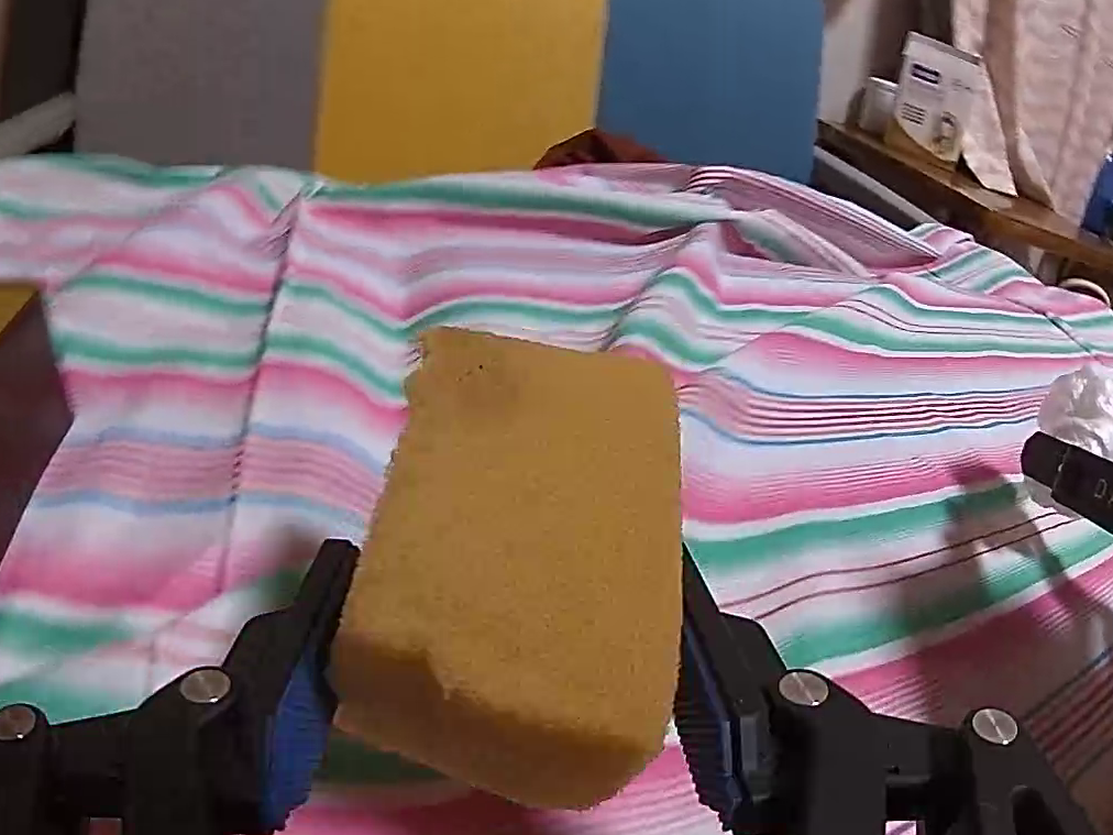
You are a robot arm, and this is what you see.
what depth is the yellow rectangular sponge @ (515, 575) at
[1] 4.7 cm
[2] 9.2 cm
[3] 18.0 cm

2

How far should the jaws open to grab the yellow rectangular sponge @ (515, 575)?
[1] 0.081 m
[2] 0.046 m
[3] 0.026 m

2

